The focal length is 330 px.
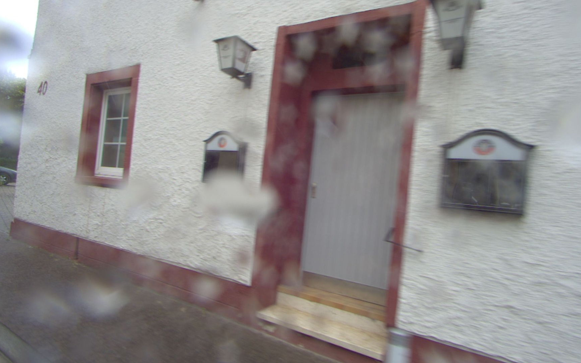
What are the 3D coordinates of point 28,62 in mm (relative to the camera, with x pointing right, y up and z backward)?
(-4730, 2063, -6279)

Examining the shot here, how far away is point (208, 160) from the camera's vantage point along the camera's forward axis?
3660mm

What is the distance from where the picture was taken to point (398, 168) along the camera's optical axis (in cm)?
313

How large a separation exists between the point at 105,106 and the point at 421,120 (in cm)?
479

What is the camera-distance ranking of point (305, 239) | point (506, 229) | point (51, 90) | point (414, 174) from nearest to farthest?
point (506, 229)
point (414, 174)
point (305, 239)
point (51, 90)

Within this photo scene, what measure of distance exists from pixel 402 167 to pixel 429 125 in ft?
2.08

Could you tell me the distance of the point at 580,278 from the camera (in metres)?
1.91

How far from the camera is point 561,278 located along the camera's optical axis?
195 centimetres

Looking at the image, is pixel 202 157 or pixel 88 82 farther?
pixel 88 82

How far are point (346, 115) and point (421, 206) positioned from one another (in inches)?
53.7

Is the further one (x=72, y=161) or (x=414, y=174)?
(x=72, y=161)

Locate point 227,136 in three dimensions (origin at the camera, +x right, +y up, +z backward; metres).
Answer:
(-0.65, 0.45, -3.49)

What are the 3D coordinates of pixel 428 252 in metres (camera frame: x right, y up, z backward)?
(1.02, -0.50, -2.39)

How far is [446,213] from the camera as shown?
235cm

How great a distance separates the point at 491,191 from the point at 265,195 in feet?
6.29

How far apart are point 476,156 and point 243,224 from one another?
2.14 metres

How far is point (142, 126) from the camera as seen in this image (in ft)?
14.3

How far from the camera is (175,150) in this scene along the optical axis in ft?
13.1

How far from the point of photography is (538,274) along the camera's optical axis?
2.02 m

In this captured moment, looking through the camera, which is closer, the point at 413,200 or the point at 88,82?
the point at 413,200

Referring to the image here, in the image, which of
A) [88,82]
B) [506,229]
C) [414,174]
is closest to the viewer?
[506,229]

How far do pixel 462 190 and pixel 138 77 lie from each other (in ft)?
13.6

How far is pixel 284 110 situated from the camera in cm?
328
